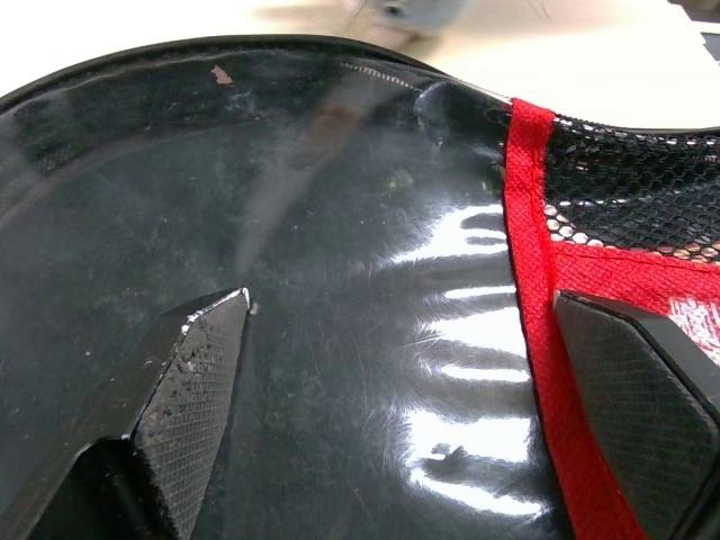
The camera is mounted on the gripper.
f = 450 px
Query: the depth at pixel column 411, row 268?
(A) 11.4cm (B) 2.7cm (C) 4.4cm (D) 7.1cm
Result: A
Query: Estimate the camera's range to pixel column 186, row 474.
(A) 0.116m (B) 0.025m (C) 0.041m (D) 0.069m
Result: D
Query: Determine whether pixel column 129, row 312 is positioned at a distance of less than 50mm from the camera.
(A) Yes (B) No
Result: B
